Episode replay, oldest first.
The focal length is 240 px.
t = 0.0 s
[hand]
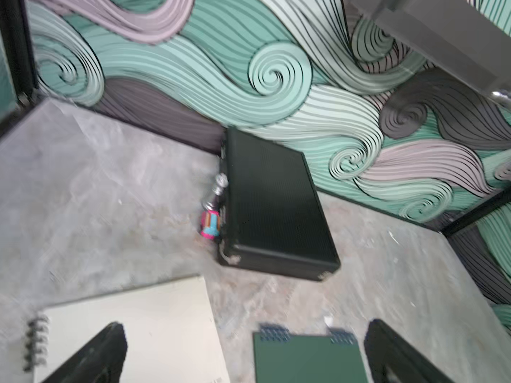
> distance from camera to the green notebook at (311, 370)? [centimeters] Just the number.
34
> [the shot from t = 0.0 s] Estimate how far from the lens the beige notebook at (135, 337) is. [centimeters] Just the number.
27
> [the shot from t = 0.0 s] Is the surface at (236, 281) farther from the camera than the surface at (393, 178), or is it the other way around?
surface at (393, 178)
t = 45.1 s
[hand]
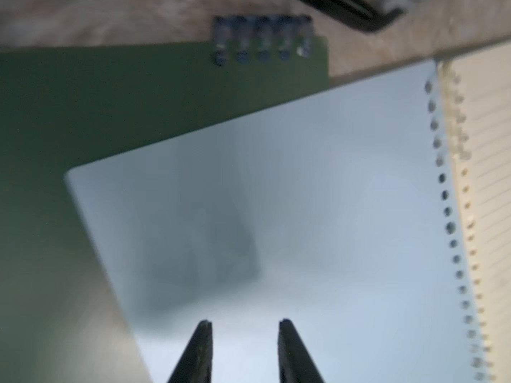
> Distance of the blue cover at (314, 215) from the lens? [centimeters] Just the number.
12
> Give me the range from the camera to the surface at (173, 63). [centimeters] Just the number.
10
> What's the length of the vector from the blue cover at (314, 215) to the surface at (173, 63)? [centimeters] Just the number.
9
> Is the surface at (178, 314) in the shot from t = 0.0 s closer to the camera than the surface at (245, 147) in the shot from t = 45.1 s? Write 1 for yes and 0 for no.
0
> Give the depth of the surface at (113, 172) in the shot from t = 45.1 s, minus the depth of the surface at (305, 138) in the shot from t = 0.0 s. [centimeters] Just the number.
-48
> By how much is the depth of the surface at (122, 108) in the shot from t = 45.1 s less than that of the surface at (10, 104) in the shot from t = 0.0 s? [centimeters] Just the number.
32
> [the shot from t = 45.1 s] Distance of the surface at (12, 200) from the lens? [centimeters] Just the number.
9
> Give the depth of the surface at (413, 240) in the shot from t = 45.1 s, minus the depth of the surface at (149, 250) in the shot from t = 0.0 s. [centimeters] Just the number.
-21
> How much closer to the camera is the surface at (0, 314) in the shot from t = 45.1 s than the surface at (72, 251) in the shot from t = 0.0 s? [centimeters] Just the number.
21
